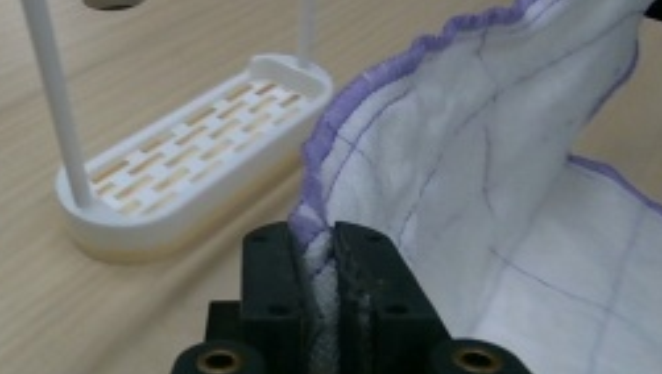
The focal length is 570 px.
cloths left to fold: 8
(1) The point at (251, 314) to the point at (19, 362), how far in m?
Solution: 0.17 metres.
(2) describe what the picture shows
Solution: A black gripper is pinching a white cloth with purple edging, next to a white slotted rack on a wood-look table.
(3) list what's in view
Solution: cloth, slotted rack, gripper jaws, table
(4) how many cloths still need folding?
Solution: There are 8 cloths left to fold.
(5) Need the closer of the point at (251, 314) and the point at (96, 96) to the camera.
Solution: The point at (251, 314).
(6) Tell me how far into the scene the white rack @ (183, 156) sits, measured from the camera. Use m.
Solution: 0.29 metres.
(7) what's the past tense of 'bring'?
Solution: The past tense of 'bring' is 'brought'.
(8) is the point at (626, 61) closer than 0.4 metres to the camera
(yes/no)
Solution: Yes.
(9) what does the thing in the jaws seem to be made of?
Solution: It looks like thin woven fabric.
